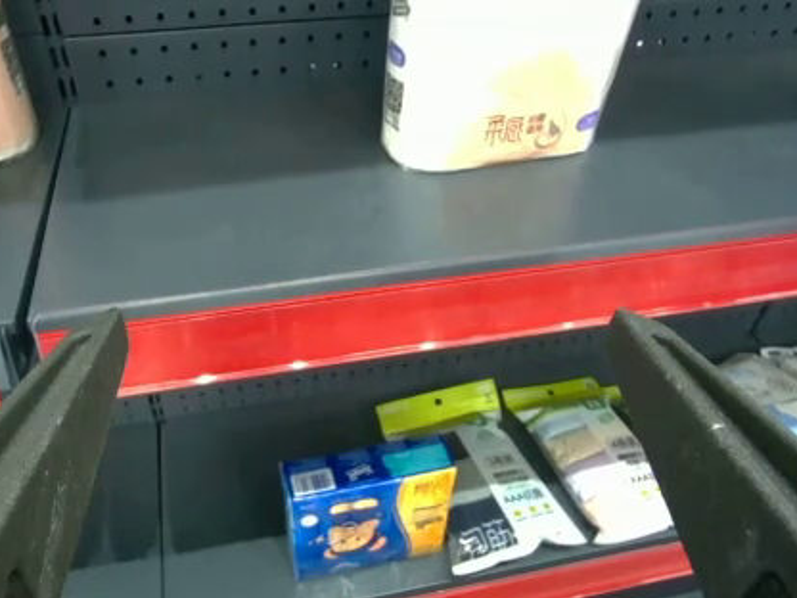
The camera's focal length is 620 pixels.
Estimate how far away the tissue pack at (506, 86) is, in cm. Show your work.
Real size ≈ 15.7 cm
Opposite edges: (384, 86), (610, 86)
Size in pixels = 610 − 384 = 226 px
Depth = focal length × real size / size in pixels = 620 × 15.7 / 226 = 43.1 cm
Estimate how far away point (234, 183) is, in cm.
43.5
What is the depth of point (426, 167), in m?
0.44
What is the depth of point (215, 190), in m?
0.42
